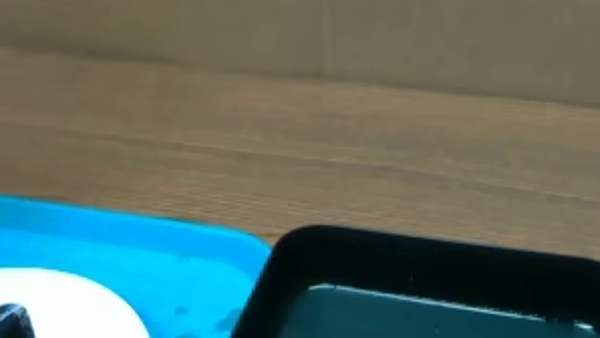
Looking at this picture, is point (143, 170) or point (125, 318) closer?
point (125, 318)

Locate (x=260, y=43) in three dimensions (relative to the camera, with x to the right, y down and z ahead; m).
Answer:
(-0.038, -0.127, 0.650)

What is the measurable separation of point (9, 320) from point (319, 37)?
1.824ft

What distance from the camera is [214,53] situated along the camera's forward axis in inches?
26.56

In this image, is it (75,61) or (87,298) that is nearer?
(87,298)

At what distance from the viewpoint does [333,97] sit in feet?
1.997

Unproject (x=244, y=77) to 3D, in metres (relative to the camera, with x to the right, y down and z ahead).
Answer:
(-0.054, -0.093, 0.657)

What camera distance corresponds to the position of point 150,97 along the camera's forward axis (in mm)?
619

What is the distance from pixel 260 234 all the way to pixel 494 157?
199 millimetres

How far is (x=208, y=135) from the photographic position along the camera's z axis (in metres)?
0.551

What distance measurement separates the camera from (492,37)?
22.50 inches

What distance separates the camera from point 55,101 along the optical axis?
0.620 m

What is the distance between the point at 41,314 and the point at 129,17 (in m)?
0.405

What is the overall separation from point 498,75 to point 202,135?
0.273 m

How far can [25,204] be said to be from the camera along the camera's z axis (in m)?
0.445

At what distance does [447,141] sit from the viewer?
52.8cm

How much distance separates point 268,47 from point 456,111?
19.9 cm

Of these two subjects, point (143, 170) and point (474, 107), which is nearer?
point (143, 170)

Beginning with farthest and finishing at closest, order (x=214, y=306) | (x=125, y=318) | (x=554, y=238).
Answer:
(x=554, y=238), (x=214, y=306), (x=125, y=318)

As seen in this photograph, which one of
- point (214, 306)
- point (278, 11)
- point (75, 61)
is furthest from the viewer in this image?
point (75, 61)

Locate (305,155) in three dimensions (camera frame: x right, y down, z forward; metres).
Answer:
(0.005, -0.011, 0.516)

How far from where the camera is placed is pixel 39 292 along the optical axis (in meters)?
0.363

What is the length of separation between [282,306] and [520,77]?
347 mm
